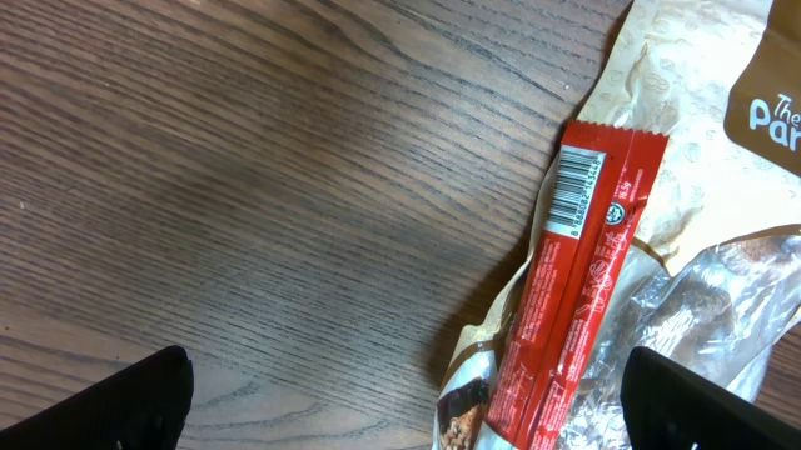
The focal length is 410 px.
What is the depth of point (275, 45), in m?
0.144
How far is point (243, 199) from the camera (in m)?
0.158
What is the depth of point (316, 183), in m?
0.158
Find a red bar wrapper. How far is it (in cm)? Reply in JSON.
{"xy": [610, 156], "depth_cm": 14.4}
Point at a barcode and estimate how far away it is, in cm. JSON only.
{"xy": [580, 161], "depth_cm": 14.9}
